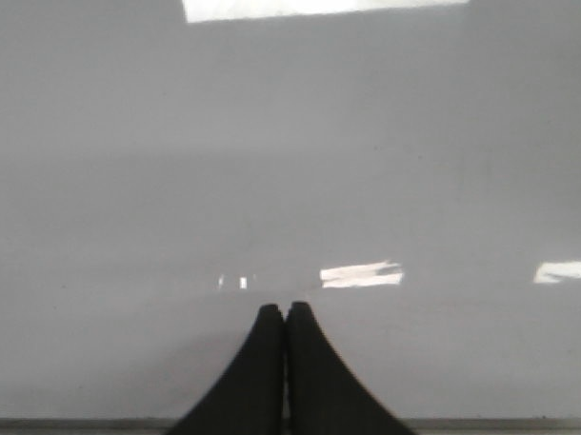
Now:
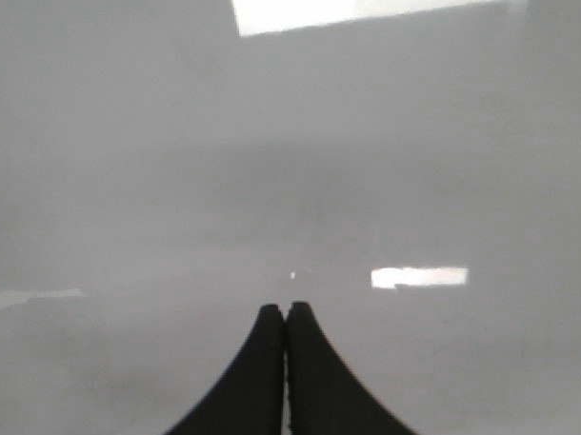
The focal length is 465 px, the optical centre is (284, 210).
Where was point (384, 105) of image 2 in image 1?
out of view
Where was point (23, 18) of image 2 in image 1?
out of view
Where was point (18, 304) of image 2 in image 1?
out of view
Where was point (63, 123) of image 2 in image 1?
out of view
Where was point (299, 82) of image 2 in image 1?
out of view
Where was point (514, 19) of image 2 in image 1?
out of view
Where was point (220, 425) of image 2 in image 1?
on the gripper
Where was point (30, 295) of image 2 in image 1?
out of view
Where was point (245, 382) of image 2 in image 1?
on the gripper
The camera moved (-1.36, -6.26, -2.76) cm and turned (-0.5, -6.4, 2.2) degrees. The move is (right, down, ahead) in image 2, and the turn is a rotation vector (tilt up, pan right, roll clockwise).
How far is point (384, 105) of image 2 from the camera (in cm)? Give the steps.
Same point in image 1: out of view, so can't triangulate
Depth by eye ≈ 18.0 cm
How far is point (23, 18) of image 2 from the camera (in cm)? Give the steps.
Same point in image 1: out of view, so can't triangulate
Depth by eye ≈ 20.1 cm
